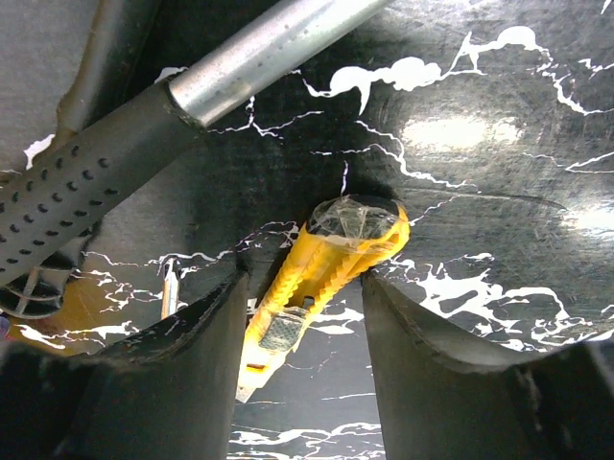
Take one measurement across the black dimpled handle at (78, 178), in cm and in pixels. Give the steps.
Physical size ≈ 1.8 cm
Opposite edges: (57, 150), (104, 213)
Size in pixels = √((104 - 57)² + (213 - 150)²) = 79 px
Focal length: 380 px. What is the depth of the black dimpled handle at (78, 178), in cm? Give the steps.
Distance = focal length · physical size / size in pixels = 380 · 1.8 / 79 = 8.7 cm
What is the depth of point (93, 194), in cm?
8.7
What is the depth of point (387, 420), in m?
0.100
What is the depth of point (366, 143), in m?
0.111
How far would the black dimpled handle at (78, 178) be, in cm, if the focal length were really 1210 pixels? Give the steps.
Distance = focal length · physical size / size in pixels = 1210 · 1.8 / 79 = 27.6 cm
